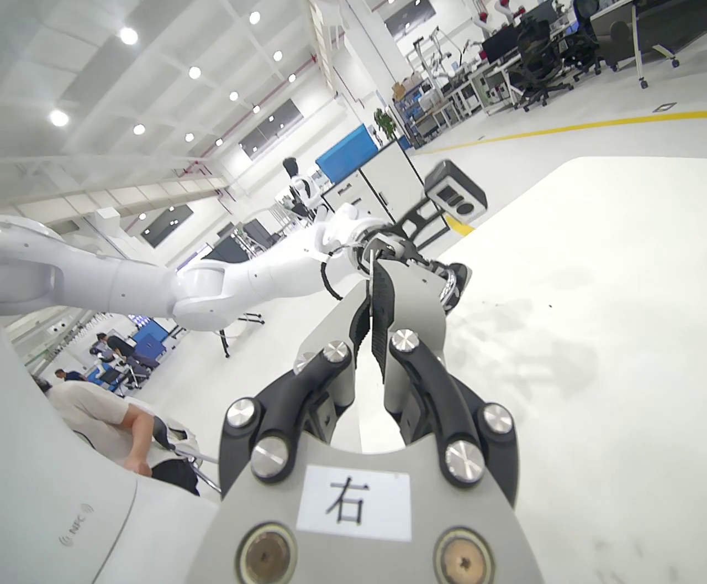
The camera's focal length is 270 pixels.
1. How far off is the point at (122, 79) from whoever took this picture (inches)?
111.8in
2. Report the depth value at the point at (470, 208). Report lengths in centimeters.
27.4cm
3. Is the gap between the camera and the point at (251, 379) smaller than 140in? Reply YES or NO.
YES
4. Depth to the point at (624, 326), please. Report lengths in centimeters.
23.7cm
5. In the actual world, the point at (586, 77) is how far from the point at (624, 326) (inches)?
173.8in
